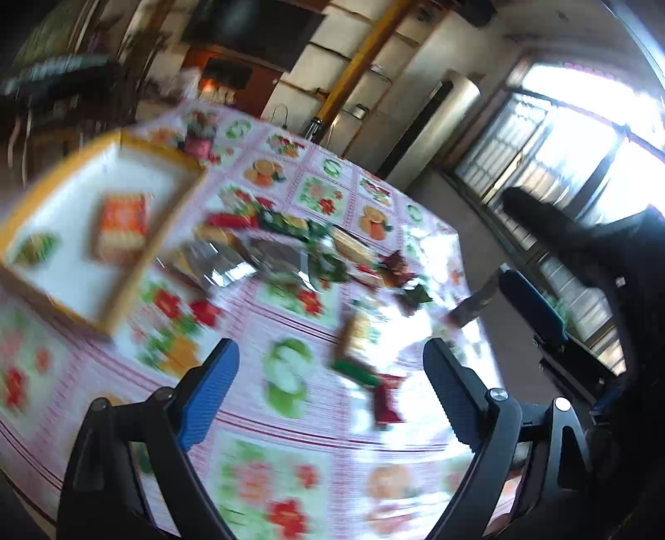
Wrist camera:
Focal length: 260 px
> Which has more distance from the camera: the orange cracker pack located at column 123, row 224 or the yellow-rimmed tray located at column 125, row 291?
The orange cracker pack.
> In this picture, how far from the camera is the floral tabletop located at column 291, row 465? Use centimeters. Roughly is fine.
17 centimeters.
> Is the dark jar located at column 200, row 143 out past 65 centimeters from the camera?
No.
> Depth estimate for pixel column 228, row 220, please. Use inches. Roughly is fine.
13 inches.
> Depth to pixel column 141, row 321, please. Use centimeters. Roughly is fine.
18 centimeters.
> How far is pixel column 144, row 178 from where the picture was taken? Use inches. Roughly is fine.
11 inches.
